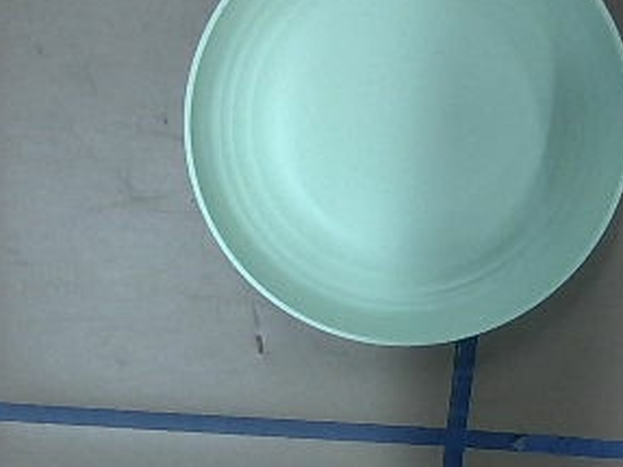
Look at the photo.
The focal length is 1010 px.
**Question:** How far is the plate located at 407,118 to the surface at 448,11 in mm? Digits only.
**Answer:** 51

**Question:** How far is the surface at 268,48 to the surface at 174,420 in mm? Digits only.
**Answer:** 193

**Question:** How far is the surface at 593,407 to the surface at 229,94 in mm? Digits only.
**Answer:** 240

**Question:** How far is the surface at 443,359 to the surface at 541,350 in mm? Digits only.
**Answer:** 49

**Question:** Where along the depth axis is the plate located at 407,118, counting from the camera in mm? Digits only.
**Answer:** 467

